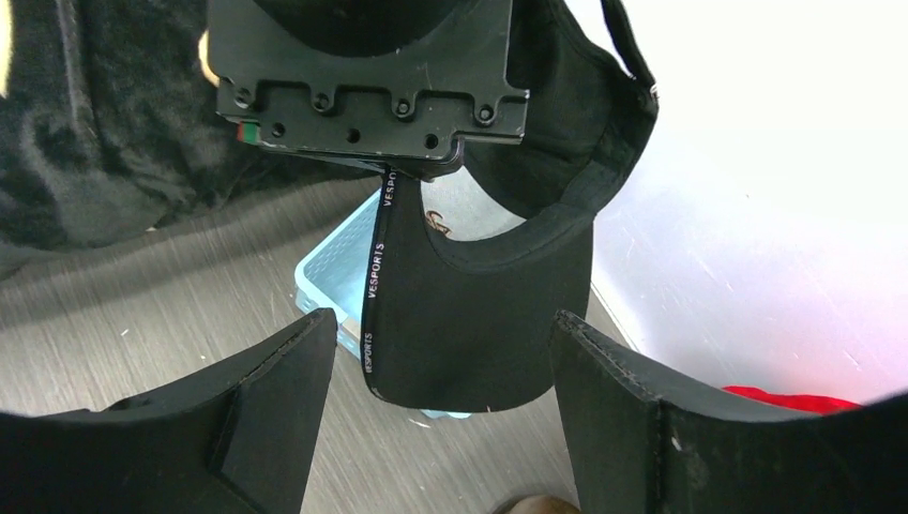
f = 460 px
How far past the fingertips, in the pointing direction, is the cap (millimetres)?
Looking down the gripper's axis, the fingertips are behind the cap by 82 mm.
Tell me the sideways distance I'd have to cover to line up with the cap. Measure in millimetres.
Laterally, the cap lies away from the gripper tips by 21 mm to the right.
